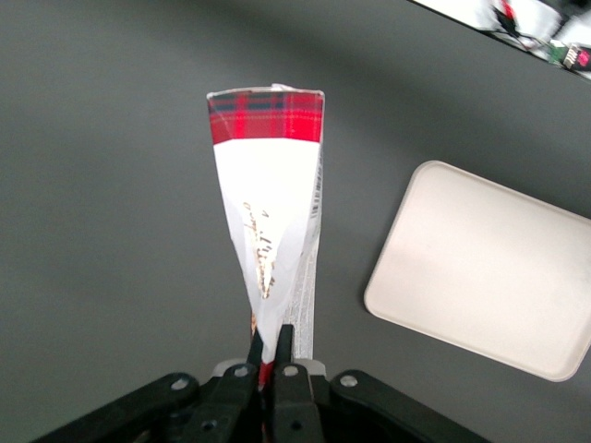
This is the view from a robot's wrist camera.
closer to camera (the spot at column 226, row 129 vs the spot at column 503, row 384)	the spot at column 226, row 129
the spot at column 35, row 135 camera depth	554 millimetres
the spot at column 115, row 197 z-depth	567 millimetres
